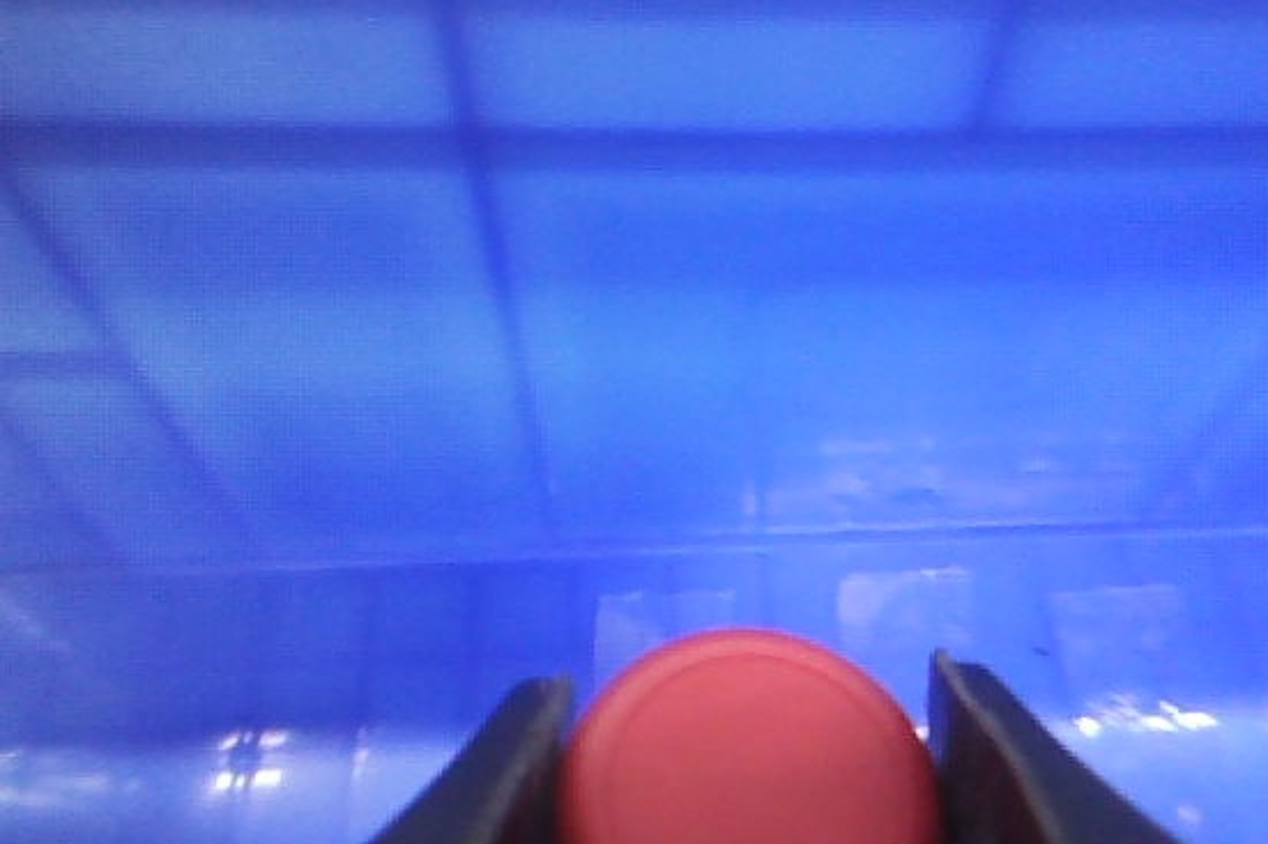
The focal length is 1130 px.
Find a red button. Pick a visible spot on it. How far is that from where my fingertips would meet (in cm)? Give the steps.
Where the fingertips would meet: pixel (758, 758), depth ≈ 11.7 cm
Red button: pixel (749, 806), depth ≈ 10.4 cm
Ahead = object depth - fingertip depth = 10.4 - 11.7 = -1.3 cm
Right of the fingertips ≈ -0.1 cm
Down from the fingertips ≈ 0.1 cm
Distance = sqrt(ahead^2 + right^2 + down^2) = sqrt((-1.3)^2 + (-0.1)^2 + 0.1^2) = 1.3 cm
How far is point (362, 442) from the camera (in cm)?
21.8
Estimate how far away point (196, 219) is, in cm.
16.8
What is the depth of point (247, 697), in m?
0.243
